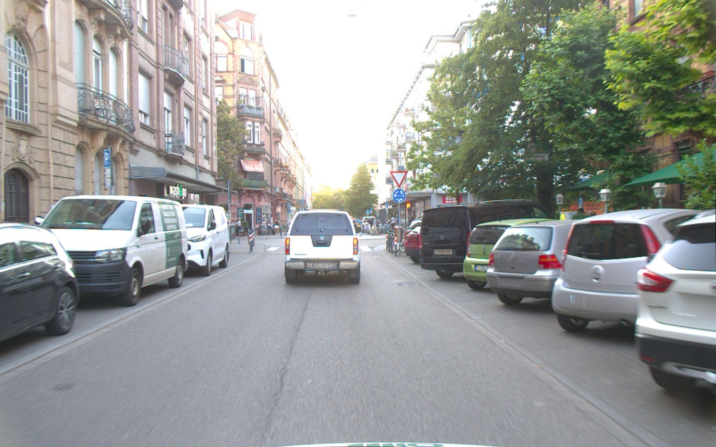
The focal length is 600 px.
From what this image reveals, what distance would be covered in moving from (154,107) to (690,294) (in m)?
24.0

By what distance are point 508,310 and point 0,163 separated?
11.4 meters

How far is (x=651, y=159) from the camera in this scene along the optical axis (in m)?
19.9

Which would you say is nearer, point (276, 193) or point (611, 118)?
point (611, 118)

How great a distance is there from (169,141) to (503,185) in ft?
53.3

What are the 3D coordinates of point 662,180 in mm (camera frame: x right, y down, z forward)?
(9375, -1179, 18913)

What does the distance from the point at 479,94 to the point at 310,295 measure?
15521mm

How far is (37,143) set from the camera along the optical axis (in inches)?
608

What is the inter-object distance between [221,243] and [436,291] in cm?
780

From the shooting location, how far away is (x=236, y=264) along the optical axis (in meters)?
21.3

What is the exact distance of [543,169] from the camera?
81.9ft

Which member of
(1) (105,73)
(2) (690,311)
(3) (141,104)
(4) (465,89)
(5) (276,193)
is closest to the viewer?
(2) (690,311)

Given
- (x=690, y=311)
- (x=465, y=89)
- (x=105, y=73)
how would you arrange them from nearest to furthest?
(x=690, y=311), (x=105, y=73), (x=465, y=89)

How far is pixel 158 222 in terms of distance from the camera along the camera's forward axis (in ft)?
40.0

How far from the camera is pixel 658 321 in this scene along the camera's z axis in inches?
196

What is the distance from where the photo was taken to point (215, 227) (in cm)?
1708

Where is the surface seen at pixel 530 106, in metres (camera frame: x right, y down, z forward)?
(6.59, -4.27, 23.83)

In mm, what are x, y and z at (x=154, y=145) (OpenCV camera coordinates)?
(-8733, -2945, 25128)

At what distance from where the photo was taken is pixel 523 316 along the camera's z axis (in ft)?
31.7

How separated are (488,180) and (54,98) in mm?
16659

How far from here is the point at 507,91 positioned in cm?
2521

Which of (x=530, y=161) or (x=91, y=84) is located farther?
(x=530, y=161)
